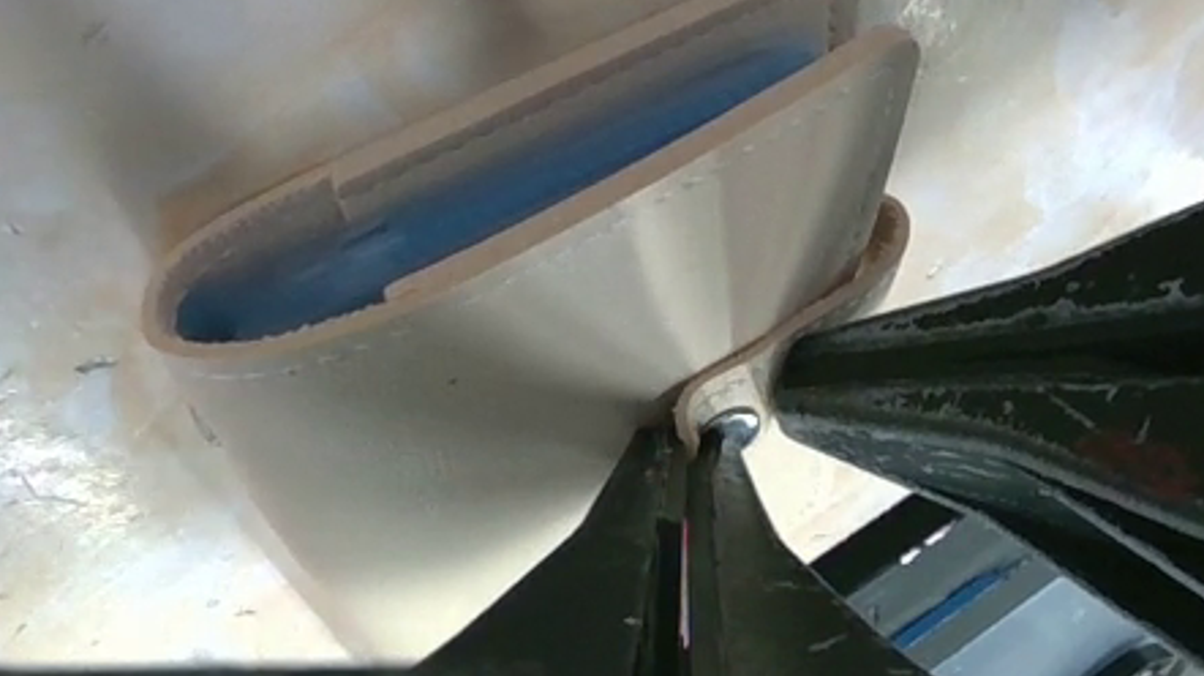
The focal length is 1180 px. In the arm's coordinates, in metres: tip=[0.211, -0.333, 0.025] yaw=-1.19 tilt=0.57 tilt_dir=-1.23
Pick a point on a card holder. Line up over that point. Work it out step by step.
Card holder: at (570, 241)
Spot straight below the gripper: (611, 369)
Offset right in the image ≈ -0.013 m
Offset up in the image ≈ 0.049 m
Image right, in the arm's axes = (cos(yaw), sin(yaw)) = (cos(-1.19), sin(-1.19)) = (0.372, -0.928)
Image up, in the arm's axes = (-sin(yaw), cos(yaw)) = (0.928, 0.372)
Move = offset right · image right + offset up · image up = -0.013 · (0.372, -0.928) + 0.049 · (0.928, 0.372) = (0.041, 0.030) m
New position = tip + move = (0.211, -0.333) + (0.041, 0.030) = (0.252, -0.303) m
Distance to move = √(0.041² + 0.030²) = 0.051 m
Lined up to begin with (within 0.02 m)? 0.051 ≥ 0.02, so no
